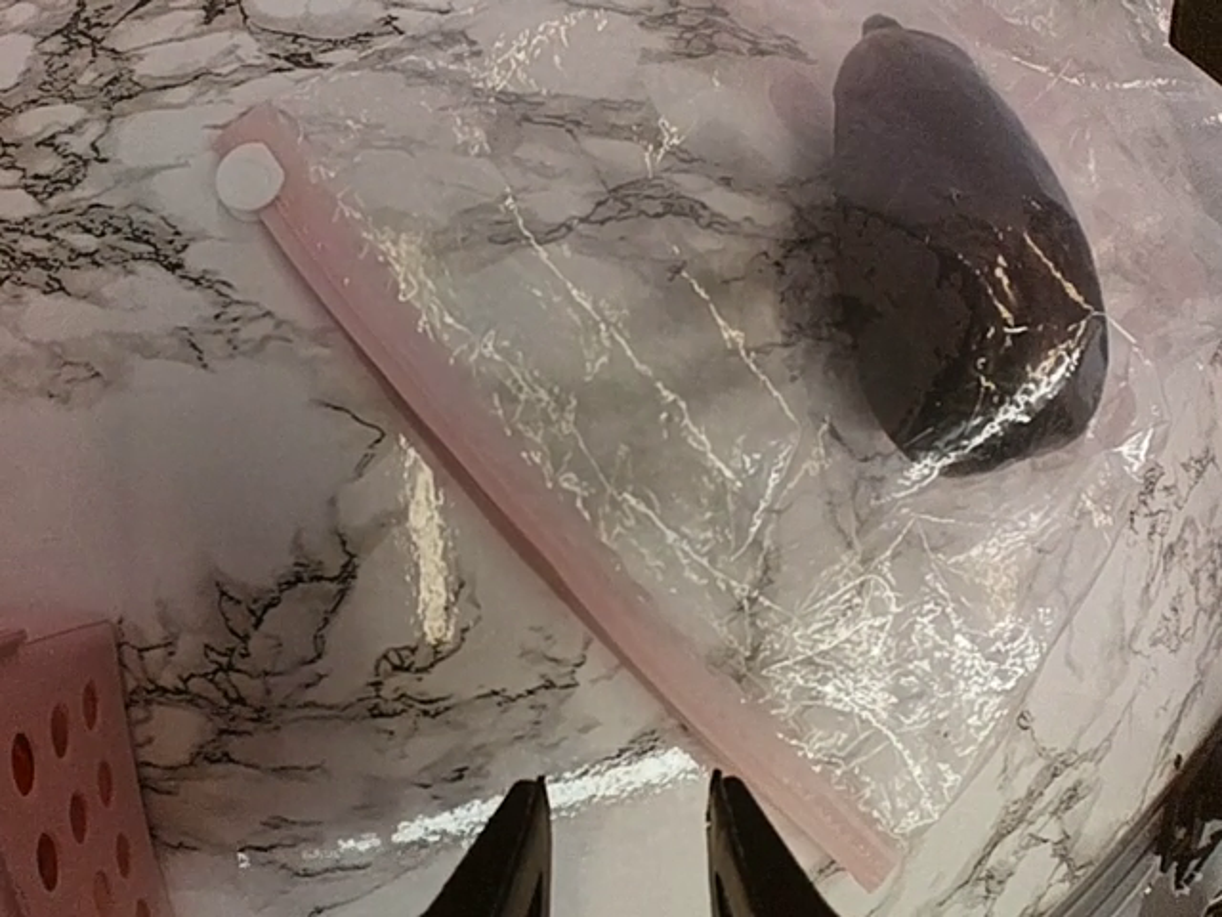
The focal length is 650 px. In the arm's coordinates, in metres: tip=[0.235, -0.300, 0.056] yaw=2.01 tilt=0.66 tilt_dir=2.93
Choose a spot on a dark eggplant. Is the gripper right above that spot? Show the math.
Dark eggplant: at (965, 266)
Spot straight below the gripper: (539, 729)
Offset right in the image ≈ 0.079 m
Offset up in the image ≈ 0.099 m
Image right, in the arm's axes = (cos(yaw), sin(yaw)) = (cos(2.01), sin(2.01)) = (-0.425, 0.905)
Image up, in the arm's axes = (-sin(yaw), cos(yaw)) = (-0.905, -0.425)
Move = offset right * image right + offset up * image up = 0.079 * (-0.425, 0.905) + 0.099 * (-0.905, -0.425) = (-0.123, 0.029) m
New position = tip + move = (0.235, -0.300) + (-0.123, 0.029) = (0.112, -0.271) m
Length of the move = sqrt((-0.123)^2 + 0.029^2) = 0.126 m
Lined up (within 0.02 m)? 0.126 >= 0.02, so no
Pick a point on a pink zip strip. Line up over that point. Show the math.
Pink zip strip: at (308, 224)
Spot straight below the gripper: (539, 729)
Offset right in the image ≈ -0.054 m
Offset up in the image ≈ 0.111 m
Image right, in the arm's axes = (cos(yaw), sin(yaw)) = (cos(2.01), sin(2.01)) = (-0.425, 0.905)
Image up, in the arm's axes = (-sin(yaw), cos(yaw)) = (-0.905, -0.425)
Move = offset right * image right + offset up * image up = -0.054 * (-0.425, 0.905) + 0.111 * (-0.905, -0.425) = (-0.078, -0.096) m
New position = tip + move = (0.235, -0.300) + (-0.078, -0.096) = (0.157, -0.396) m
Length of the move = sqrt((-0.078)^2 + (-0.096)^2) = 0.124 m
Lined up before moving (within 0.02 m)? 0.124 >= 0.02, so no
